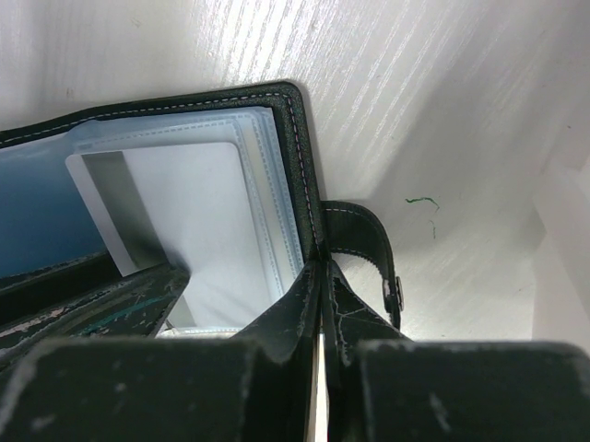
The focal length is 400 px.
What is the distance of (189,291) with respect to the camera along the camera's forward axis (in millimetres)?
166

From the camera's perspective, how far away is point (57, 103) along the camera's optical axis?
14.4 cm

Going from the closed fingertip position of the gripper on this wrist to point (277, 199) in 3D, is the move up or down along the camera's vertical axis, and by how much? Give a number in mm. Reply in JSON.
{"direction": "up", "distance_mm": 25}

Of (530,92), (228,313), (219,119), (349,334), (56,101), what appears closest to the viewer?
(349,334)

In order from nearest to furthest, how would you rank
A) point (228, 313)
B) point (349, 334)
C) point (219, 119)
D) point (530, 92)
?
point (349, 334) → point (530, 92) → point (219, 119) → point (228, 313)

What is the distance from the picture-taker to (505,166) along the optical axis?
0.114 meters

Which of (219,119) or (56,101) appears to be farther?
(56,101)

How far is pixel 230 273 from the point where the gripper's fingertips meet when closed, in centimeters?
3.4

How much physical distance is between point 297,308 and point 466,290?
0.078 m

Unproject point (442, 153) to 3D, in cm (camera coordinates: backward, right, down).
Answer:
(-11.7, 4.5, -2.0)

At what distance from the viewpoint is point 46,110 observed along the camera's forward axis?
0.484 ft

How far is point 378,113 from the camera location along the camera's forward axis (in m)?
0.116

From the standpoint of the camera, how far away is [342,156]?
12.6 centimetres

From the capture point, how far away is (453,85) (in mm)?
106

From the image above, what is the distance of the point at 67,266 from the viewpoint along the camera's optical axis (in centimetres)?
14.5

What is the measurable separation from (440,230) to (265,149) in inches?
2.52

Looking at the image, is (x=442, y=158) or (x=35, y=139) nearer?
(x=442, y=158)

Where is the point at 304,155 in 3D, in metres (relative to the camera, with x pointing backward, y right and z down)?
(-0.127, 0.003, -0.021)

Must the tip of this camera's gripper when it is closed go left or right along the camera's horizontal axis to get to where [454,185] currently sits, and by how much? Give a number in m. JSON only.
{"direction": "right", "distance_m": 0.041}

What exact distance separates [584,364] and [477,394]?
0.033 feet

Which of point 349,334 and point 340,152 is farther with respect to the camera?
point 340,152

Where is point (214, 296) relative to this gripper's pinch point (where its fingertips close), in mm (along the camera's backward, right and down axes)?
(-15, -42, 13)

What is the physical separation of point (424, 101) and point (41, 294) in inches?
5.36

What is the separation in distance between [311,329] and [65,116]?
120 millimetres

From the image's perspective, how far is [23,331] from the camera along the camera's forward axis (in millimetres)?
116

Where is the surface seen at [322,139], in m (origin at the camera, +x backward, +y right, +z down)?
(-0.125, 0.009, -0.026)

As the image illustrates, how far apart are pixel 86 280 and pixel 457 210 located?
13.2 cm
